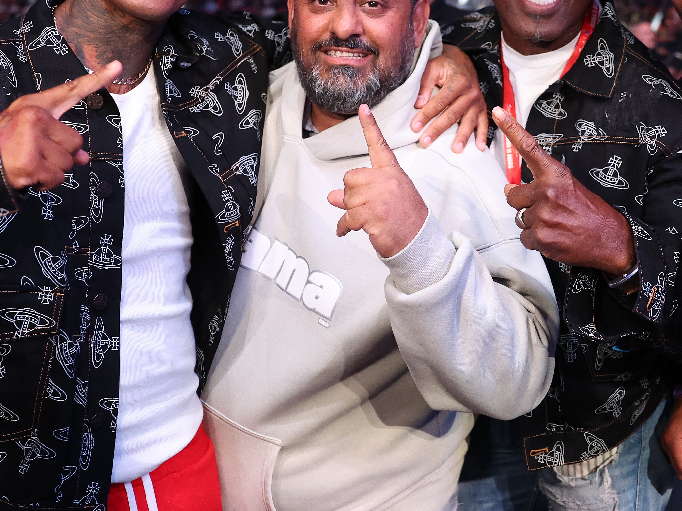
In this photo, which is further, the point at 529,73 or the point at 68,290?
the point at 529,73

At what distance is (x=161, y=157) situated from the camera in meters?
1.61

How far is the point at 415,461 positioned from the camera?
165cm

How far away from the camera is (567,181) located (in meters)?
1.27

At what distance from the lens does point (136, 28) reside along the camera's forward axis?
5.47 ft

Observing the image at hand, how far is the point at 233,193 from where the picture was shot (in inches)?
61.8

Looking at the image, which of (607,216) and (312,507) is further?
(312,507)

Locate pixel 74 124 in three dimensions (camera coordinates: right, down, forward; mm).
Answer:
(-441, -223, 1494)

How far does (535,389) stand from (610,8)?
33.8 inches

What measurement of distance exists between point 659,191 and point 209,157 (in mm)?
810

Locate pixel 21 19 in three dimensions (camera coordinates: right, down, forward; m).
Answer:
(-0.58, -0.44, 1.62)

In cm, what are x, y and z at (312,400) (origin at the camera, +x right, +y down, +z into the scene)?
(-5, 26, 161)

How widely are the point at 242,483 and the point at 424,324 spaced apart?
0.57 meters

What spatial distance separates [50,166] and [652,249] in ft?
2.96

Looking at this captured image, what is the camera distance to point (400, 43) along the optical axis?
5.36ft

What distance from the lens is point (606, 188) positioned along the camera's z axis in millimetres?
1600

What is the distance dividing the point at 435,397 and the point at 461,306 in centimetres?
20

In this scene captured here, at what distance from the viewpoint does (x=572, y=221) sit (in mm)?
1257

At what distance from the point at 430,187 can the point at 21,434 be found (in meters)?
0.77

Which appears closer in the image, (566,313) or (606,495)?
(566,313)

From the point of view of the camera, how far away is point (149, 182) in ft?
5.20
